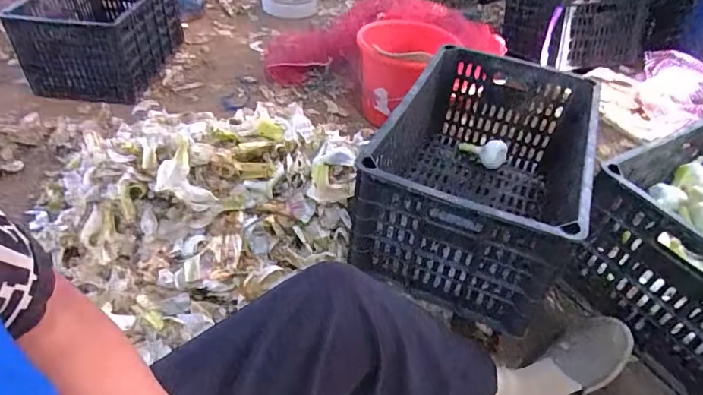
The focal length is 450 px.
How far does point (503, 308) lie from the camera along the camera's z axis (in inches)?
25.81

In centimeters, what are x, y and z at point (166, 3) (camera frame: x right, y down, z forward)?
(-61.6, -64.6, 149.9)

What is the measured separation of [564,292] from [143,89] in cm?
123.5

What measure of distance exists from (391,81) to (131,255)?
0.735m

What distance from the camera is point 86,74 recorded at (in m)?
1.289

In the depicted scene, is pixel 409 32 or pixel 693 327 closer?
pixel 693 327

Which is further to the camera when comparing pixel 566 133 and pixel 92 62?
pixel 92 62

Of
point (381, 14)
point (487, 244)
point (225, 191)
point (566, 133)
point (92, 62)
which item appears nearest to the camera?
point (487, 244)

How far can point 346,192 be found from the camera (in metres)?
0.792

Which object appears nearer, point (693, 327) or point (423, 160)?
point (693, 327)

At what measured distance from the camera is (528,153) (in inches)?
36.68

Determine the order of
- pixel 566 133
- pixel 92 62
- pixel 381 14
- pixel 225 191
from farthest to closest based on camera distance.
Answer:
pixel 381 14
pixel 92 62
pixel 566 133
pixel 225 191

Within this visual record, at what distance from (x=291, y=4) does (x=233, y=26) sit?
0.255m

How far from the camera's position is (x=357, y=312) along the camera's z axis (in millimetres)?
424

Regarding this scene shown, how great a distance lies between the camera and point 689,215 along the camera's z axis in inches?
29.07

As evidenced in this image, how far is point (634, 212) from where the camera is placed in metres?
0.614

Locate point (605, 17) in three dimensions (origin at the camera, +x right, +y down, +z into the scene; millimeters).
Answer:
(798, -566, 1413)

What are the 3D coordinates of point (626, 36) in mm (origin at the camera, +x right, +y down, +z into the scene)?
(923, -539, 1509)

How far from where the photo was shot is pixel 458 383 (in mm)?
527

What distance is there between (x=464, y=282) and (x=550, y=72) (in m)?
0.443

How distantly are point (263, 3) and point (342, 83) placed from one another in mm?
777

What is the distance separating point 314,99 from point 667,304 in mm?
1016

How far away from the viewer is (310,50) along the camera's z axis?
1.535 meters
